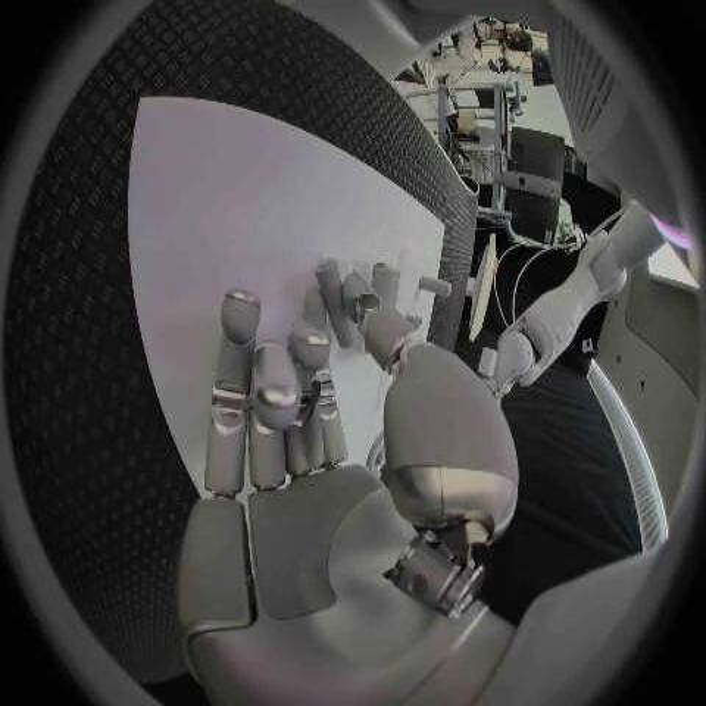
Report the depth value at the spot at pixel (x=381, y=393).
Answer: From the viewpoint of this photo, the spot at pixel (x=381, y=393) is 27 cm away.
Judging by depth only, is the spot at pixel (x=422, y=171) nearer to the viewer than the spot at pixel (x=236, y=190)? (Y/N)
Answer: N
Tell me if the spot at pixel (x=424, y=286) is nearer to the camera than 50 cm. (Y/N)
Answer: Y
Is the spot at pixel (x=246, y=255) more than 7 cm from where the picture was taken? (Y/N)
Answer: Y
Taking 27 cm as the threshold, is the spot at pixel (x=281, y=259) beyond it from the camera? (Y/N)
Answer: N
